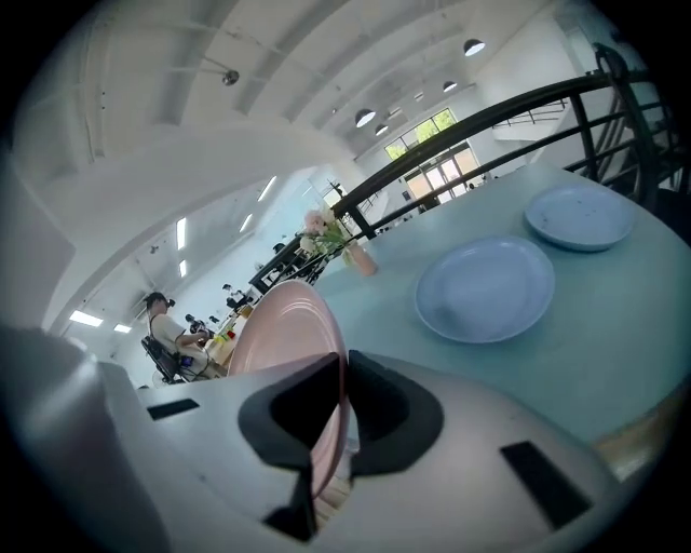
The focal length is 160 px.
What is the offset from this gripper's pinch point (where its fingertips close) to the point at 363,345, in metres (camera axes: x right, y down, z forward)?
(0.050, 0.110, 0.239)

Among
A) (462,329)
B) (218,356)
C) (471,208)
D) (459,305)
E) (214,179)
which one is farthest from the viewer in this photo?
(214,179)

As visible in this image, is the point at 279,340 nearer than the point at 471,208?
Yes

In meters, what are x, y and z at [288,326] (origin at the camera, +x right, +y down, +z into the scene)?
(-0.066, 0.064, 0.182)

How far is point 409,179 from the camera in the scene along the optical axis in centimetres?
619.7

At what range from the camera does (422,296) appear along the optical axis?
0.995 feet

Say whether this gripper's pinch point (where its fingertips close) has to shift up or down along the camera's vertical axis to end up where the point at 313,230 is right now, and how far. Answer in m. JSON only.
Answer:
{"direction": "up", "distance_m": 0.178}

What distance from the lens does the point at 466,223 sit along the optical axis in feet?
1.349

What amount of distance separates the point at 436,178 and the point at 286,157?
19.503 ft

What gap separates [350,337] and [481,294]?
0.301 metres

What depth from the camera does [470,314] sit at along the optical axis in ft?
0.730

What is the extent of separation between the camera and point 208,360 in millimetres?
1107

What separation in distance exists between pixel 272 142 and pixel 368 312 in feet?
13.069

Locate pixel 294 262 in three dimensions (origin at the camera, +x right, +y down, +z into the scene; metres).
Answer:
(-0.943, -0.181, 2.978)

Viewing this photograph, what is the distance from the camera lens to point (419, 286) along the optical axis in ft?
1.048

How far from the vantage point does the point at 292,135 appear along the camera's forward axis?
325.6 cm

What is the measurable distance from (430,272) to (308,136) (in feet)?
17.625

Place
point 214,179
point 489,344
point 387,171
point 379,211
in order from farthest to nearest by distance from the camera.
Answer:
1. point 379,211
2. point 214,179
3. point 387,171
4. point 489,344

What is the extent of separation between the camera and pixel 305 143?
3595mm

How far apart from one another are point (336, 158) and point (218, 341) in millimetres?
5805

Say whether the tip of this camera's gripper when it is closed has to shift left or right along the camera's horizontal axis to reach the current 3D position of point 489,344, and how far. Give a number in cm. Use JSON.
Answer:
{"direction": "right", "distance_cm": 21.2}

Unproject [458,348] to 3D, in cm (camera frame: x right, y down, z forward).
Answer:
(17.3, 11.5, 20.4)

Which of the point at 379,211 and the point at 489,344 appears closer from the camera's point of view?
the point at 489,344

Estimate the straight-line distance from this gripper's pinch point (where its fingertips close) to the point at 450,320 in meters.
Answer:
0.230

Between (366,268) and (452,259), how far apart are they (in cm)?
28.4

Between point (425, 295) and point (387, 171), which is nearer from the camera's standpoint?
point (425, 295)

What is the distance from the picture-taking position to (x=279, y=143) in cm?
284.5
